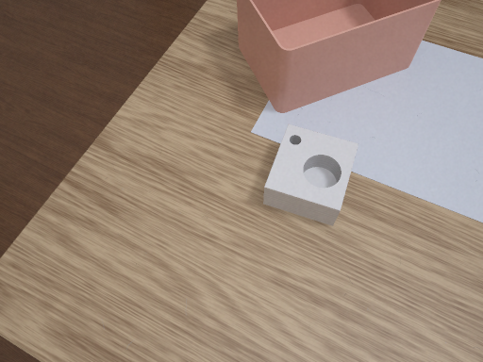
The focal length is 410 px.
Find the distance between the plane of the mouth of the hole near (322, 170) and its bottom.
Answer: 2.3 centimeters.
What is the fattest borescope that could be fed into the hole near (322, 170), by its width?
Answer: 3.4 centimeters.
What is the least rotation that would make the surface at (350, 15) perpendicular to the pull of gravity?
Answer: 0°.
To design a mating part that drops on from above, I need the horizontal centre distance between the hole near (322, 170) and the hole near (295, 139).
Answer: 4.0 centimeters.
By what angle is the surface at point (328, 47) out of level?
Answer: 90°.
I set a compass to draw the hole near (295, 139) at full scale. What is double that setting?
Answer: 1.1 centimeters.
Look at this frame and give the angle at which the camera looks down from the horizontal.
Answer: 62°.
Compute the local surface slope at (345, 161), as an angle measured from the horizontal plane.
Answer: 0°.
